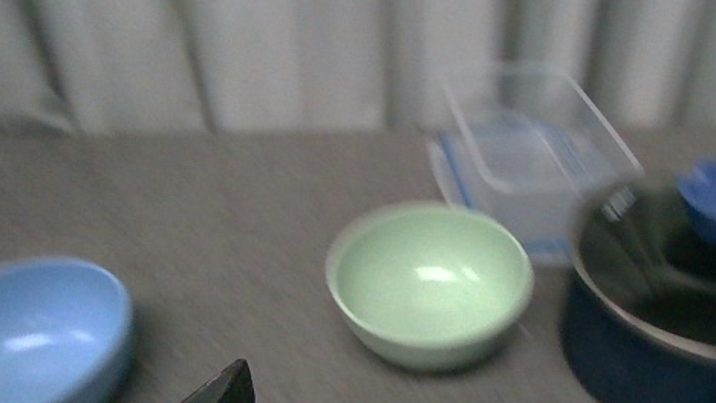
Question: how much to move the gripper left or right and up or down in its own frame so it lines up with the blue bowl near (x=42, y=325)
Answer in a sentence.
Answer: The sideways and vertical offset from the gripper's axis to the blue bowl near (x=42, y=325) is 28.7 centimeters to the left and 19.3 centimeters down.

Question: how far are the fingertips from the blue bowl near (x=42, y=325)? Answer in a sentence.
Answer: The blue bowl near (x=42, y=325) sits 43.0 centimeters from the gripper's fingertips.

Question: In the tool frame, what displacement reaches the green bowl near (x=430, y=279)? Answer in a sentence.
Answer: Using the gripper's own axes, the move from the fingertips to the green bowl near (x=430, y=279) is 1.8 centimeters to the left, 19.5 centimeters down and 31.6 centimeters forward.

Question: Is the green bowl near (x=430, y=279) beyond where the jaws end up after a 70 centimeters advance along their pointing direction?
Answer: No.

